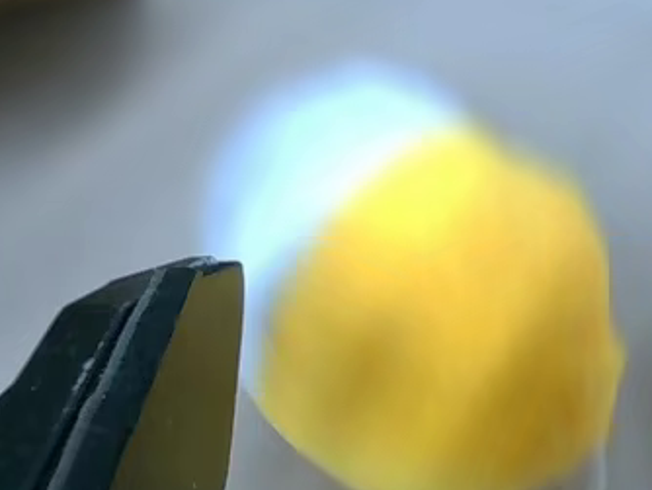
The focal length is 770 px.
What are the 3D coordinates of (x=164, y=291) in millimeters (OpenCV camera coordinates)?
(-16, 5, 81)

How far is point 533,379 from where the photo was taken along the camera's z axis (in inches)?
4.26

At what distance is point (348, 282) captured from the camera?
114mm

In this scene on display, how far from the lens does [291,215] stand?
0.119 metres

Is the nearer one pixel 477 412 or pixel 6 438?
pixel 6 438

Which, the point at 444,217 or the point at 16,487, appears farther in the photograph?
the point at 444,217

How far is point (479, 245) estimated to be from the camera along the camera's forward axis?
112 millimetres

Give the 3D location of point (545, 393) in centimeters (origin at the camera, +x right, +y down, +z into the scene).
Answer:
(3.2, 2.1, 10.9)

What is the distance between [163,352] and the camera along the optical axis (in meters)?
0.073

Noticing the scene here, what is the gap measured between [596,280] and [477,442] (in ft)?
0.104

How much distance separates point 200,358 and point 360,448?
3.6cm

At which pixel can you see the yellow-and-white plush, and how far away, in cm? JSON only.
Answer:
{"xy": [430, 305], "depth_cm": 11.0}

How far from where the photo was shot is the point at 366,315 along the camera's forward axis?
11.2 cm

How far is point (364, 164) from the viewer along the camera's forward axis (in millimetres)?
119

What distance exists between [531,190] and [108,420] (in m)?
0.077

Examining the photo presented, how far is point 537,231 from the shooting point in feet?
0.375

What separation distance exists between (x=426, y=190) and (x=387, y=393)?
3.1cm
